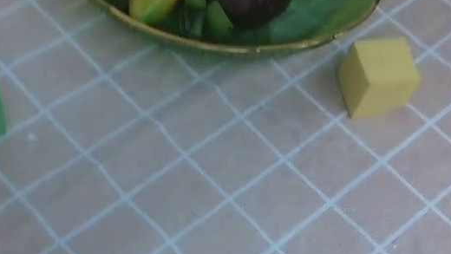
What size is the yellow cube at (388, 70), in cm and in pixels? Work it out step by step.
Physical span ~ 4.7 cm
Edges: (341, 87), (414, 62)
Apparent span = sqrt((414 - 341)**2 + (87 - 62)**2) = 77 px
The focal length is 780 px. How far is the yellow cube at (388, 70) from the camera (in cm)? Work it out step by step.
Depth = focal length * physical span / apparent span = 780 * 4.7 / 77 = 47.6 cm
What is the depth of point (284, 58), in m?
0.536
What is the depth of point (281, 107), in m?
0.514
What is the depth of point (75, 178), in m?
0.472
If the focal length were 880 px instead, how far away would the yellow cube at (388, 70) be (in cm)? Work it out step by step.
Depth = focal length * physical span / apparent span = 880 * 4.7 / 77 = 53.7 cm
